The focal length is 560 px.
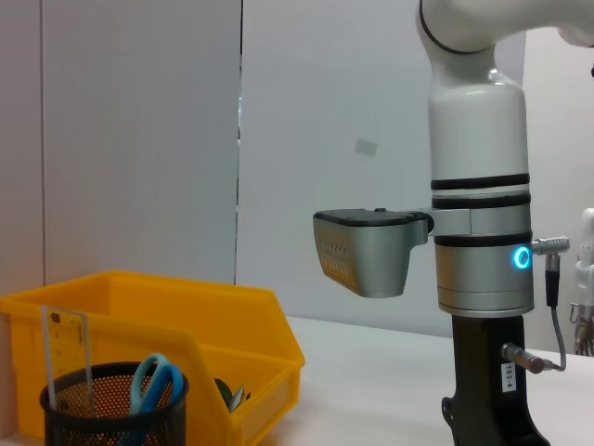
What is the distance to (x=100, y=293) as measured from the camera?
21.86 inches

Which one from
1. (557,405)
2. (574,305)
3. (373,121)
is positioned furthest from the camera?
(574,305)

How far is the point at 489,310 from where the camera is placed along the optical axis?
1.161 feet

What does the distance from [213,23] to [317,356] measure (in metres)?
0.460

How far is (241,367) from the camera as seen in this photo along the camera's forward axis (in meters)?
0.517

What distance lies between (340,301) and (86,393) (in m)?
0.552

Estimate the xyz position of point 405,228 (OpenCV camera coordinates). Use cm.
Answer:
(7.1, 0.2, 35.2)

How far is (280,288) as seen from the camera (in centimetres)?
86.6

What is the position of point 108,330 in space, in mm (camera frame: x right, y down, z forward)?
(-134, 77, 417)

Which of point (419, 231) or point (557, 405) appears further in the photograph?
point (557, 405)

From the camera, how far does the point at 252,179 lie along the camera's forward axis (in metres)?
0.860

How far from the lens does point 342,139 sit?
81.8 cm

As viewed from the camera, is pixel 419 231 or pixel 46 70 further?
pixel 46 70

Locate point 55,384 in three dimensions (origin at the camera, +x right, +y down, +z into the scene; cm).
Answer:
(-12.9, 8.7, 31.3)

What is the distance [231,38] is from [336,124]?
0.640 ft

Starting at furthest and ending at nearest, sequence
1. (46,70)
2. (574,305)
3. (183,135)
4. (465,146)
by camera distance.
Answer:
1. (574,305)
2. (183,135)
3. (46,70)
4. (465,146)

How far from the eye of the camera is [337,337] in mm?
769

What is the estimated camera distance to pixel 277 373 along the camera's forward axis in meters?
0.503

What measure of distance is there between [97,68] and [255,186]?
0.347 m

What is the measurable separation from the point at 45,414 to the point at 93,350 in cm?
12.2

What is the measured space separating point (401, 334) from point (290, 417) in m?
0.304

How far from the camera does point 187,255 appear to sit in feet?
2.439

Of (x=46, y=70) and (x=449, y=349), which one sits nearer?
(x=46, y=70)
